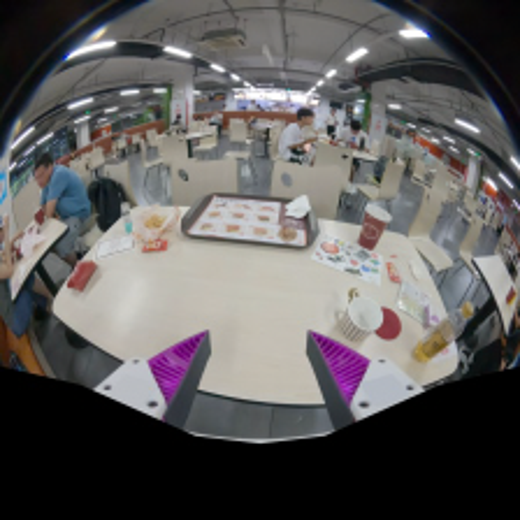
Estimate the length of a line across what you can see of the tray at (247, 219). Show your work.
Real size ≈ 42.0 cm
Edges: (187, 213), (317, 225)
Size in pixels = √((317 − 187)² + (225 − 213)²) = 131 px
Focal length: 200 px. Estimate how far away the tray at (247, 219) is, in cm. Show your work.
Depth = focal length × real size / size in pixels = 200 × 42.0 / 131 = 64.1 cm
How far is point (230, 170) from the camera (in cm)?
86.2
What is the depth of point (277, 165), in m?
0.827
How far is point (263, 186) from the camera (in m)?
2.764
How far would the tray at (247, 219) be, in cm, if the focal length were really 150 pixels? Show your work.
Depth = focal length × real size / size in pixels = 150 × 42.0 / 131 = 48.1 cm
